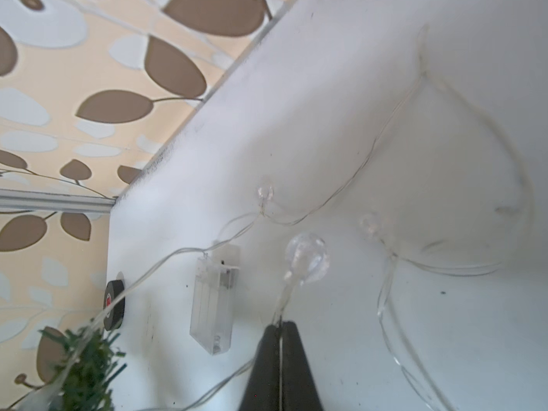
The depth of the black tape roll at pixel (118, 311) is 0.51 m.
The depth of point (436, 373) is 0.13 m.
The depth of point (372, 181) is 0.16 m.
The depth of point (223, 334) is 0.26 m.
